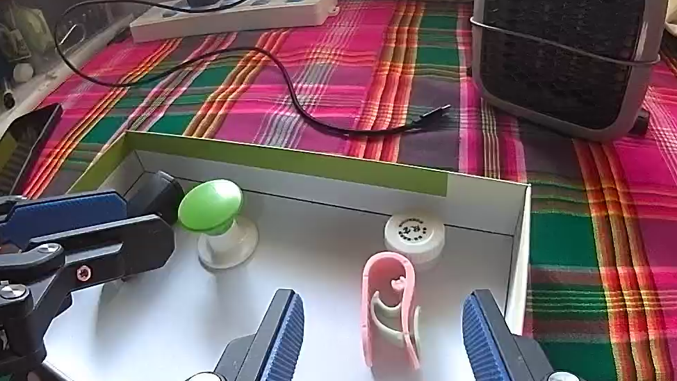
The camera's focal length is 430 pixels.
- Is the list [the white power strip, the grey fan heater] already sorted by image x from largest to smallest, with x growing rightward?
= no
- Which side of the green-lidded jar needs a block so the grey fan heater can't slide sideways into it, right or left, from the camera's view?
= right
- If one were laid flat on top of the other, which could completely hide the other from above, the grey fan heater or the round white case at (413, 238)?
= the grey fan heater
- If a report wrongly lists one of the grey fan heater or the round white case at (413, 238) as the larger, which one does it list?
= the round white case
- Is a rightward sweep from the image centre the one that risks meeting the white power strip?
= no
